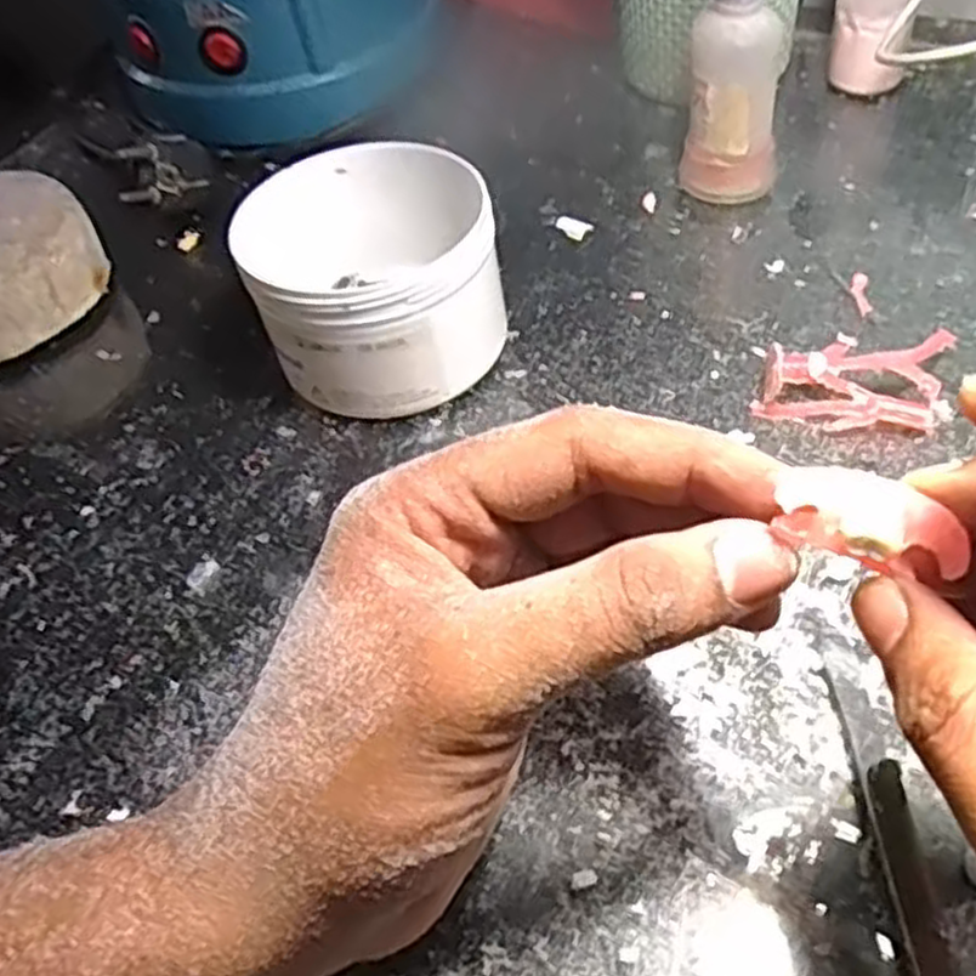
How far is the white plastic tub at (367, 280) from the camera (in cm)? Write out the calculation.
Endpoints: (240, 280), (502, 280)
True span ≈ 9.9 cm
Apparent span = 502 - 240 = 262 px
Focal length ≈ 950 px
Distance = focal length · true span / apparent span = 950 · 9.9 / 262 = 35.9 cm
